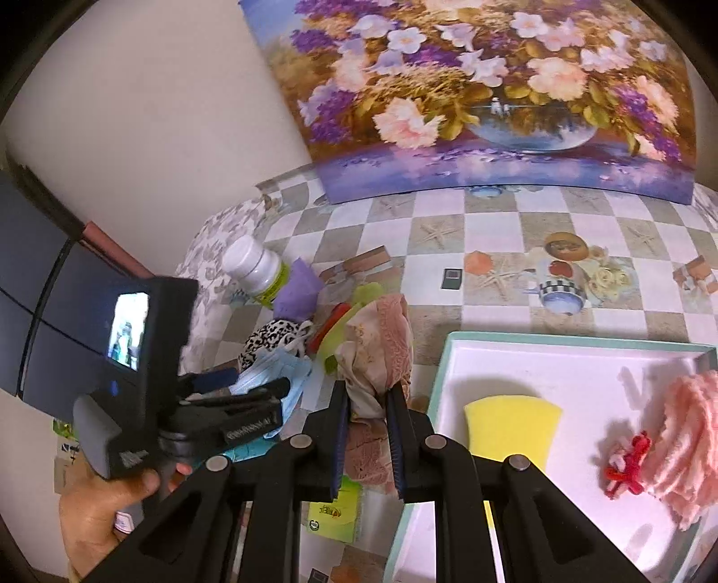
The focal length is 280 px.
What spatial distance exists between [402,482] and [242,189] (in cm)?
67.2

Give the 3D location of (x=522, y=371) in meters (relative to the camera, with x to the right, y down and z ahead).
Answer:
(0.133, 0.046, 0.200)

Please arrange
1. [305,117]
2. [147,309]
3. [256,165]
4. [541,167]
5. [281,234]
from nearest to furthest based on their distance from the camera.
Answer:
[147,309] < [541,167] < [305,117] < [281,234] < [256,165]

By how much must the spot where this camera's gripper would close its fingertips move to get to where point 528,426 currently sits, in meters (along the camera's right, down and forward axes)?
(0.112, 0.039, 0.025)

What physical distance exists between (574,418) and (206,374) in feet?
1.061

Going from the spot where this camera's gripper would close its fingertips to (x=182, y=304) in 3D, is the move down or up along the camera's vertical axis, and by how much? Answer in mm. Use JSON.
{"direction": "up", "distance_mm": 42}

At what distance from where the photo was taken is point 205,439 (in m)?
0.116

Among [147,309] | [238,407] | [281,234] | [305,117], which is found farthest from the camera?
[281,234]

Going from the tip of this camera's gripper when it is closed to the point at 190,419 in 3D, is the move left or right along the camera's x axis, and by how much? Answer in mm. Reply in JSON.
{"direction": "left", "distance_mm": 93}

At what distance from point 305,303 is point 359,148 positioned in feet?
0.732

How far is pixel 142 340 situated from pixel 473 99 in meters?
0.371

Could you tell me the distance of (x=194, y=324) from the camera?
0.440 meters

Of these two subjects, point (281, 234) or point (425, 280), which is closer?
point (425, 280)

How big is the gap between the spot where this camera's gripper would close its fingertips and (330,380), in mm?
153

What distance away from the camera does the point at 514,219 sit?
0.268 m

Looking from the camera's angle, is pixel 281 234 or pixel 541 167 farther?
pixel 281 234

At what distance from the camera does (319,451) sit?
0.076 metres

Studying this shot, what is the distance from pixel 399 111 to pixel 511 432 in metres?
0.354

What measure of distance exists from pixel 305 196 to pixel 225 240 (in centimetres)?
21.7

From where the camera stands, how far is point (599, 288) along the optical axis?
19.4cm

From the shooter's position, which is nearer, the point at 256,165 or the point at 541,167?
the point at 541,167

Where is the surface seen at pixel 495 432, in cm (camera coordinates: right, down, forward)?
(9.1, 8.1, 16.3)

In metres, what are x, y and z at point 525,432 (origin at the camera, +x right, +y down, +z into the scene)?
(0.111, 0.080, 0.153)

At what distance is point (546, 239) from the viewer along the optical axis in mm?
240

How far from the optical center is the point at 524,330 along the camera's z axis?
21.6 centimetres

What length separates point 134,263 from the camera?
1120mm

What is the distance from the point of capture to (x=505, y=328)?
0.738ft
